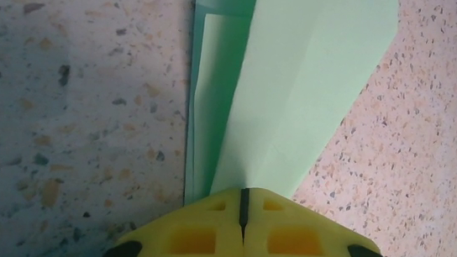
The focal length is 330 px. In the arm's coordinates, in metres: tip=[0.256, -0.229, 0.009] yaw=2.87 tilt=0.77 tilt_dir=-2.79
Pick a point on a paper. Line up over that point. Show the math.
Paper: pixel (326, 15)
Going straight down, the gripper lands at: (235, 202)
Offset right in the image: about 0.037 m
Offset up in the image: about 0.058 m
Image right, in the arm's axes = (cos(yaw), sin(yaw)) = (cos(2.87), sin(2.87)) = (-0.963, 0.268)
Image up, in the arm's axes = (-sin(yaw), cos(yaw)) = (-0.268, -0.963)
Move = offset right * image right + offset up * image up = 0.037 * (-0.963, 0.268) + 0.058 * (-0.268, -0.963) = (-0.051, -0.046) m
Target = tip + move = (0.256, -0.229) + (-0.051, -0.046) = (0.205, -0.275) m
Distance to move = sqrt((-0.051)^2 + (-0.046)^2) = 0.069 m
Lined up to begin with (within 0.02 m)? 0.069 >= 0.02, so no
